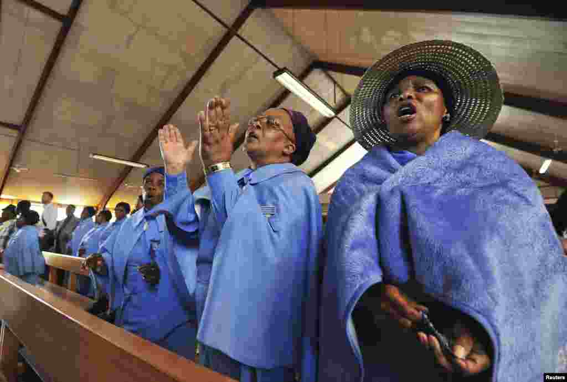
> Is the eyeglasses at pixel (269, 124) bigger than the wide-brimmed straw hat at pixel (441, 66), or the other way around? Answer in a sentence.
Of the eyeglasses at pixel (269, 124) and the wide-brimmed straw hat at pixel (441, 66), the one you would call bigger is the wide-brimmed straw hat.
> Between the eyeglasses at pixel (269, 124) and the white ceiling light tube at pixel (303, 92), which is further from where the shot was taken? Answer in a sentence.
Measured from the camera, the farther of the white ceiling light tube at pixel (303, 92) and the eyeglasses at pixel (269, 124) is the white ceiling light tube.
